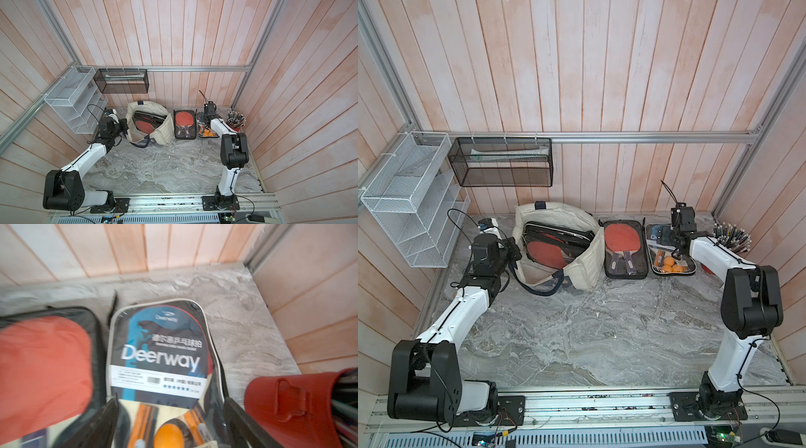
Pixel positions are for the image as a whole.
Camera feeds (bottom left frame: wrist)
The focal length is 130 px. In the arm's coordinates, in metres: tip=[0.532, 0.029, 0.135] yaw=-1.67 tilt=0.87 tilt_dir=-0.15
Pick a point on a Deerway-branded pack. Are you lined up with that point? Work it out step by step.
Deerway-branded pack: at (160, 350)
Where the gripper would land if lowered straight down: (169, 400)
Gap right in the picture: about -0.014 m
Gap up in the picture: about 0.064 m
Picture right, in the arm's axes = (cos(yaw), sin(yaw)) = (cos(-1.67), sin(-1.67)) = (-0.099, -0.995)
Picture up, in the arm's axes = (-sin(yaw), cos(yaw)) = (0.995, -0.099)
Move = gap right * picture right + gap up * picture up = -0.014 * (-0.099, -0.995) + 0.064 * (0.995, -0.099) = (0.065, 0.008) m
New position = tip + move = (0.532, 0.029) + (0.065, 0.008) = (0.597, 0.037) m
Length of the move = sqrt(0.065^2 + 0.008^2) = 0.065 m
Lined up (within 0.02 m)? 0.065 >= 0.02, so no
